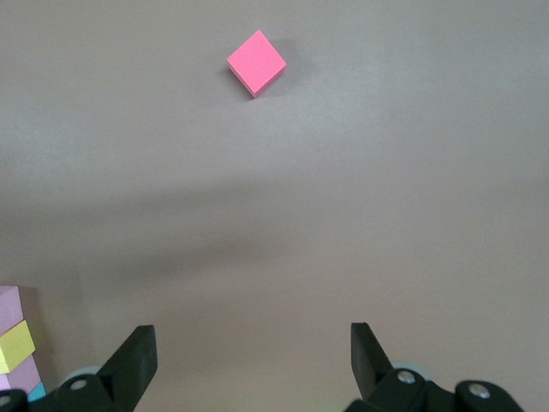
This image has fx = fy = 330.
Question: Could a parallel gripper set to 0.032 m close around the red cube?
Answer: Nope.

